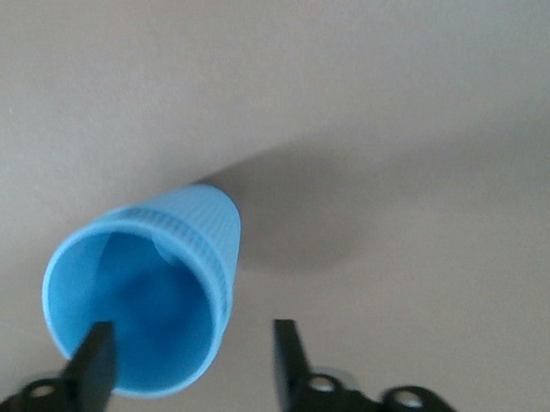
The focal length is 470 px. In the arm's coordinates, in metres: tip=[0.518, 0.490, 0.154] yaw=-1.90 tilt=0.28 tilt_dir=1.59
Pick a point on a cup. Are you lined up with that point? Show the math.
Cup: at (150, 267)
Spot straight below the gripper: (218, 299)
Error right in the image ~ -0.056 m
Error up in the image ~ -0.015 m, ignoring height (the point only appears above the landing spot because of the viewpoint)
Image right, in the arm's axes = (cos(yaw), sin(yaw)) = (cos(-1.90), sin(-1.90)) = (-0.323, -0.946)
Image up, in the arm's axes = (-sin(yaw), cos(yaw)) = (0.946, -0.323)
Move = error right * image right + error up * image up = -0.056 * (-0.323, -0.946) + (-0.015) * (0.946, -0.323) = (0.004, 0.058) m
Target = tip + move = (0.518, 0.490) + (0.004, 0.058) = (0.522, 0.548) m
Distance to move = sqrt(0.004**2 + 0.058**2) = 0.058 m
Lined up (within 0.02 m)? 0.058 >= 0.02, so no
